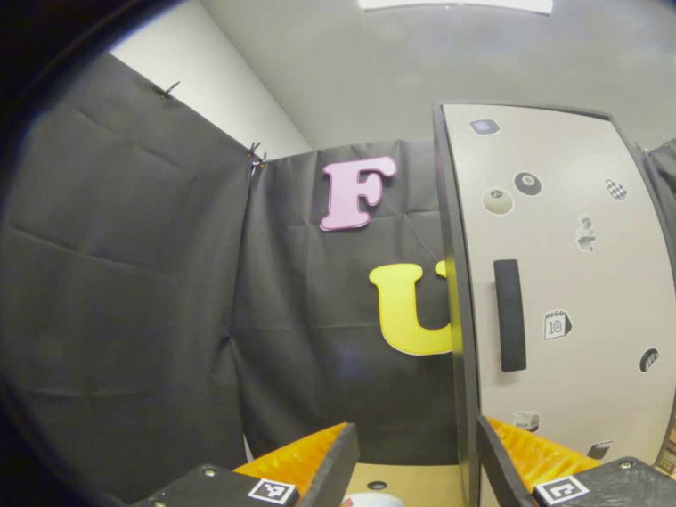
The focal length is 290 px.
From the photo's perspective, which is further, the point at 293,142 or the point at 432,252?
the point at 293,142

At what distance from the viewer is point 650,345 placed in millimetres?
198

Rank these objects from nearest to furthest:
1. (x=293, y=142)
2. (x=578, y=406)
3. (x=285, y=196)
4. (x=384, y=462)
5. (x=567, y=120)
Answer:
(x=578, y=406) < (x=567, y=120) < (x=384, y=462) < (x=285, y=196) < (x=293, y=142)

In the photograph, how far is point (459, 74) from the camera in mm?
1768

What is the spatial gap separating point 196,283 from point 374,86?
2.255 m

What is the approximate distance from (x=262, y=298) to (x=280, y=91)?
228.9 centimetres

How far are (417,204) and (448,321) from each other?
0.497 meters

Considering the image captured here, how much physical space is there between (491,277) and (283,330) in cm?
78.4

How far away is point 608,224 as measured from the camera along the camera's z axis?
28.6 cm

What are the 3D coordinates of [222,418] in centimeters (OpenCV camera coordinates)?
(-45.6, 61.4, 78.7)

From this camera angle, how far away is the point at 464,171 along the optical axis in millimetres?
407

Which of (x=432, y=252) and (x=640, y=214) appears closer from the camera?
(x=640, y=214)

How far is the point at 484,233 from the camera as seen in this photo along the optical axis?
35.9 centimetres

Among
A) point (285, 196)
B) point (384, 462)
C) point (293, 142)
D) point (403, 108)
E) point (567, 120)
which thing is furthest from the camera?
point (293, 142)

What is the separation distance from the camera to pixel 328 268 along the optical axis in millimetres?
1002

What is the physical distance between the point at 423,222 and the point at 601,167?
668mm

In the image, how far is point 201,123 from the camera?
1.038 metres

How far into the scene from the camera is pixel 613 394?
20.3 cm

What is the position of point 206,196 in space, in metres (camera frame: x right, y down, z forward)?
(-0.541, -0.261, 1.042)

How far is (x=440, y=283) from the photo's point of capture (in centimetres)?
85.2

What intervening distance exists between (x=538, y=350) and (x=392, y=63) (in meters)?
2.465

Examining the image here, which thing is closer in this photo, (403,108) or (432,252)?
(432,252)

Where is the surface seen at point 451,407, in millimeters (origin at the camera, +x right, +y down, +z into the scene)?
(327, 551, 717)
